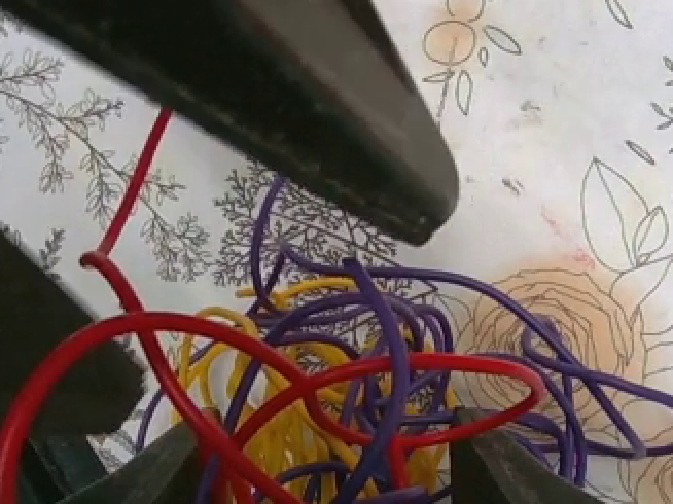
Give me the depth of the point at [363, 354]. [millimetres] Around 177 millimetres
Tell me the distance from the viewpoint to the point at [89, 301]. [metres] Around 0.223 metres
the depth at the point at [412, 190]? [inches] Around 3.0 inches
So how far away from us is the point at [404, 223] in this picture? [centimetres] Around 8.2 centimetres
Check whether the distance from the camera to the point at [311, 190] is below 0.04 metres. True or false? False
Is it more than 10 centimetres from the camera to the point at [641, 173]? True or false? True
